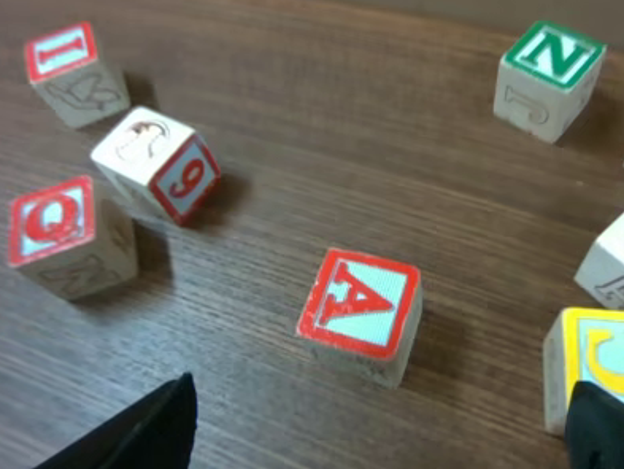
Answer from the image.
Query: In a straight line, how far is the pale wooden cube at (550, 67) from the fingertips? Answer in a sentence.
Result: The distance from the fingertips to the pale wooden cube at (550, 67) is 14.5cm.
Query: how far the yellow-edged cube at (610, 347) from gripper fingers
Answer in a sentence.
Result: The gap from the gripper tips to the yellow-edged cube at (610, 347) is around 7.3cm.
